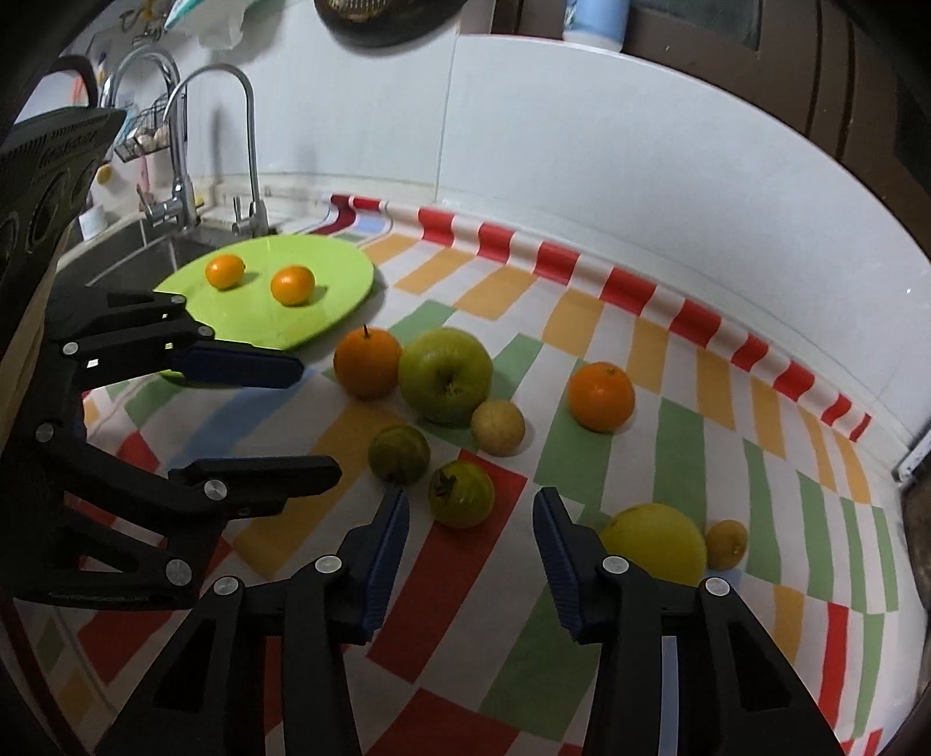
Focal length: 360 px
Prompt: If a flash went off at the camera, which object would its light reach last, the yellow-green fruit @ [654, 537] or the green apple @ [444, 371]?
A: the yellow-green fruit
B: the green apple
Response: B

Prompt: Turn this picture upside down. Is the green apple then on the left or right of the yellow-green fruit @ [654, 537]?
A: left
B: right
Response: B

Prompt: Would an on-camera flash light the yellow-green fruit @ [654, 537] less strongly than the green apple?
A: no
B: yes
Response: A

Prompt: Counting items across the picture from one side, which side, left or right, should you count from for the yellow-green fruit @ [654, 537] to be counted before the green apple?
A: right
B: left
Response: A

